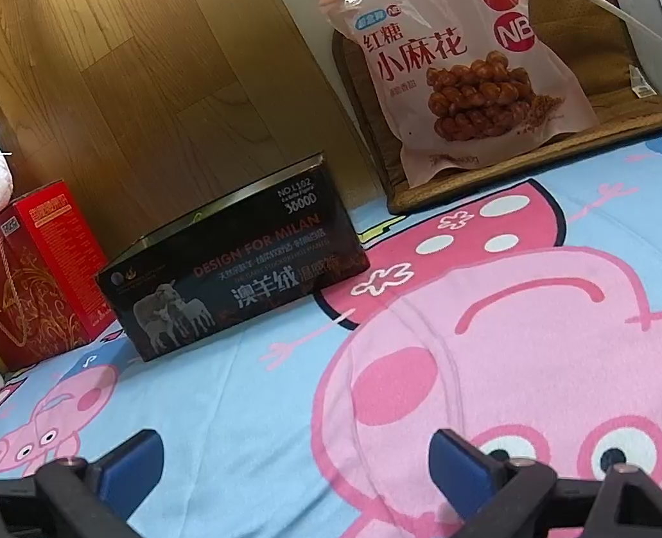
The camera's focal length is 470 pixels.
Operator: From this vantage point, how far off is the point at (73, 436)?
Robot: 298 millimeters
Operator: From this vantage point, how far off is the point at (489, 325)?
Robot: 222 millimeters
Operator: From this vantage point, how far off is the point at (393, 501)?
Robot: 155 millimeters
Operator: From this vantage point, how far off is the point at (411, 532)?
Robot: 140 millimeters
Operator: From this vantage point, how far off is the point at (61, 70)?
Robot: 521 millimeters
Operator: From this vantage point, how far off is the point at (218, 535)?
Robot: 168 millimeters
